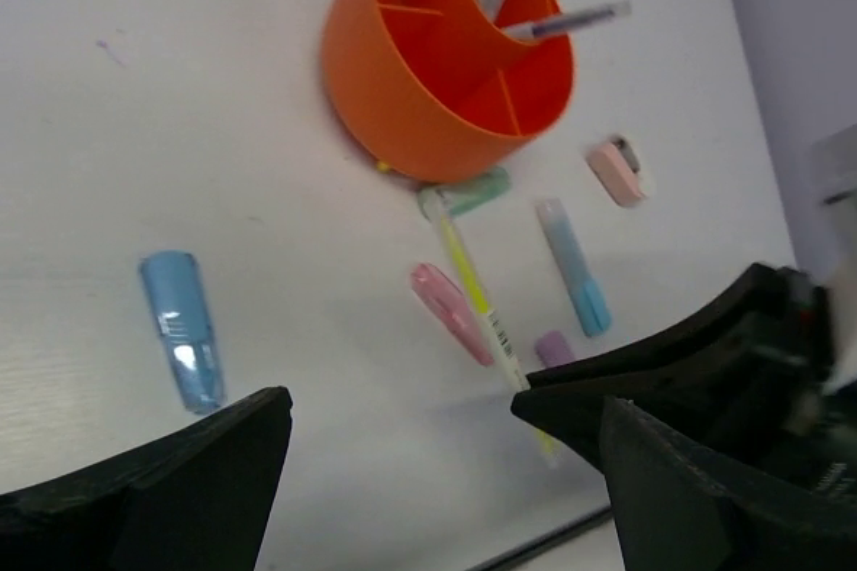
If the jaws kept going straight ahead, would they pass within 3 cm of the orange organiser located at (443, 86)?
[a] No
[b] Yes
[a]
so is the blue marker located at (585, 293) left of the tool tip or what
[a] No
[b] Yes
[a]
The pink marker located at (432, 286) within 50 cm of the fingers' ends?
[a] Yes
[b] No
[a]
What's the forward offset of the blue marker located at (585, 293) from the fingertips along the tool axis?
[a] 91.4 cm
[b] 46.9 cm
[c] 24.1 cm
[c]
